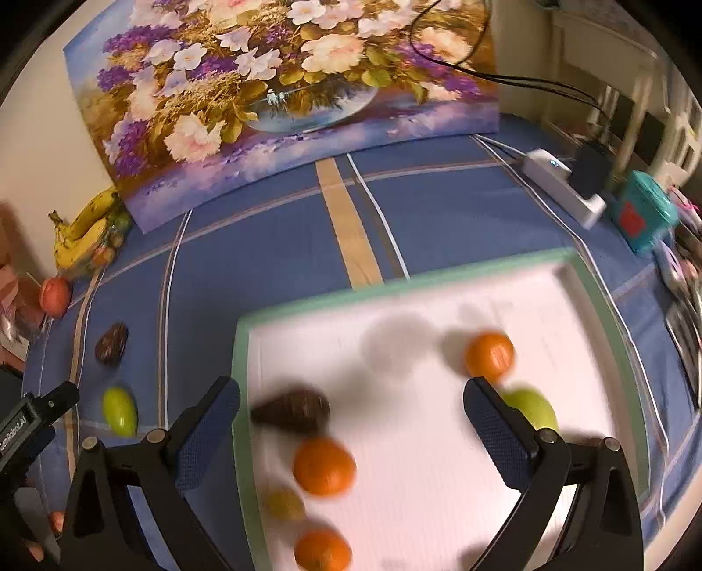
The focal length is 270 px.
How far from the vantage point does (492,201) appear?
241 millimetres

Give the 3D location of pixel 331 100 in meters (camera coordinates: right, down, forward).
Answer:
(-0.023, -0.243, 0.258)

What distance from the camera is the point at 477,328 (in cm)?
18.1

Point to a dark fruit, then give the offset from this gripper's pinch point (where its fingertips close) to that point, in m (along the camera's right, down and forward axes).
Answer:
(291, 410), offset (-0.035, 0.028, 0.018)

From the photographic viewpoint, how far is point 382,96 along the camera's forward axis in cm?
26.3

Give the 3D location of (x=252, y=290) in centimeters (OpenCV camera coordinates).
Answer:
(-8.5, -1.0, 22.6)

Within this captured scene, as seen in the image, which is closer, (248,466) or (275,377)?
(248,466)

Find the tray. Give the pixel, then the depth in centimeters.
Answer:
(395,285), 18.1 centimeters

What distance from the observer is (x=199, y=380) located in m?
0.194

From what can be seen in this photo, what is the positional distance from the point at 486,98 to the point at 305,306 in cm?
38.4

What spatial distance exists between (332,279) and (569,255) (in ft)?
0.687

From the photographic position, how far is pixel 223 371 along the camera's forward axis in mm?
195

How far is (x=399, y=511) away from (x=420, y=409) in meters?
0.071

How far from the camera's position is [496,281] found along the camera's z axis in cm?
18.9

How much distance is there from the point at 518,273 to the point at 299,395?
18.7 cm

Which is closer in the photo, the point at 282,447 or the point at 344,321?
the point at 282,447

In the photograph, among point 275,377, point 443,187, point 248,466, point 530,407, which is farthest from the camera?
point 443,187

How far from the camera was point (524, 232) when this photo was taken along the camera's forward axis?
216 mm

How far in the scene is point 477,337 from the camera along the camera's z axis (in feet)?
0.505
